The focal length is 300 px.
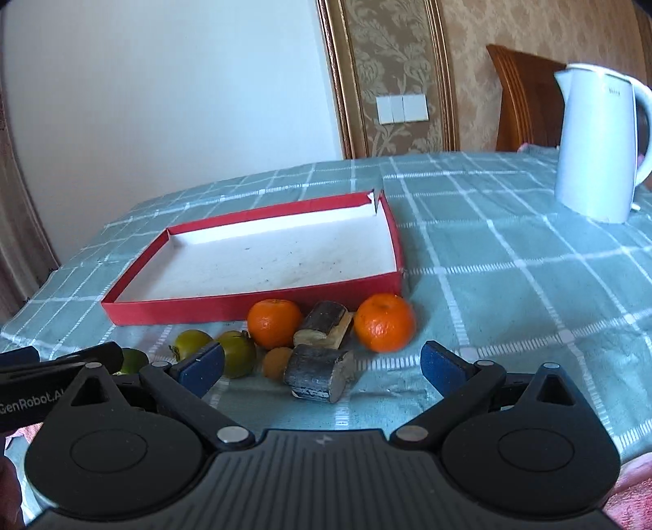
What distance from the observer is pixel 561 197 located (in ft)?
1.189

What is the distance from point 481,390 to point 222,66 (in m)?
1.008

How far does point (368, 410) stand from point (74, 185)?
3.968ft

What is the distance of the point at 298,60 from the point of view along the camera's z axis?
0.775 m

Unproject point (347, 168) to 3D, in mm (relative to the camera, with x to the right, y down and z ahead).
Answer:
(52, -222, 623)

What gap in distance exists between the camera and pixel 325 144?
0.927 m

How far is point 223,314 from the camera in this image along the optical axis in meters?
0.260

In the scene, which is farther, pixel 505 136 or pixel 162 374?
pixel 505 136

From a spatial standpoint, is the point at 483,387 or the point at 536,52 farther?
the point at 536,52

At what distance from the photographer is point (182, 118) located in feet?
2.637

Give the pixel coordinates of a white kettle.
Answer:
(599,143)

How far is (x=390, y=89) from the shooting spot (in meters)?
0.796

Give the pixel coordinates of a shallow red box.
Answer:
[253,301]

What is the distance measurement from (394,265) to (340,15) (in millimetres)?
818

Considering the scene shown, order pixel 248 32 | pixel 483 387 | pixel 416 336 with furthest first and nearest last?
pixel 248 32 > pixel 416 336 > pixel 483 387

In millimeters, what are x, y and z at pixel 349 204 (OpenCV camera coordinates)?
(34, -90, 393)

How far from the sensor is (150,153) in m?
0.840

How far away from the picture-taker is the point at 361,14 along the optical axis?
65.7 cm

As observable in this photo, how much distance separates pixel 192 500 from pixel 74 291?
0.524 meters
